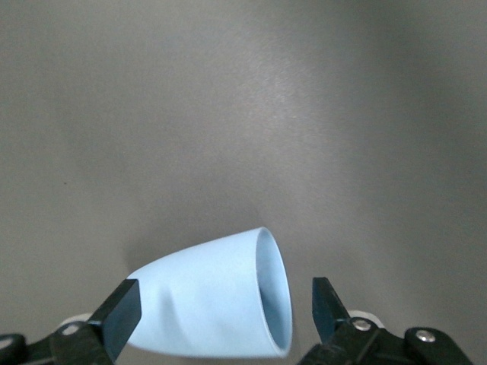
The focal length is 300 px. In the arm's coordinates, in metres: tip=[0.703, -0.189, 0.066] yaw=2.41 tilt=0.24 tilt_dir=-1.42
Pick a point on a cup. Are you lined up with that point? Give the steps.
Cup: at (221, 300)
Spot straight below the gripper: (227, 297)
Error right in the image ≈ -0.002 m
Error up in the image ≈ -0.001 m
Image right, in the arm's axes = (cos(yaw), sin(yaw)) = (cos(2.41), sin(2.41)) = (-0.744, 0.668)
Image up, in the arm's axes = (-sin(yaw), cos(yaw)) = (-0.668, -0.744)
Move = error right × image right + error up × image up = -0.002 × (-0.744, 0.668) + (-0.001) × (-0.668, -0.744) = (0.002, -0.001) m
Target = tip + move = (0.703, -0.189) + (0.002, -0.001) = (0.705, -0.190) m
Distance to move = √(0.002² + (-0.001)²) = 0.002 m
Lined up (within 0.02 m)? 0.002 < 0.02, so yes
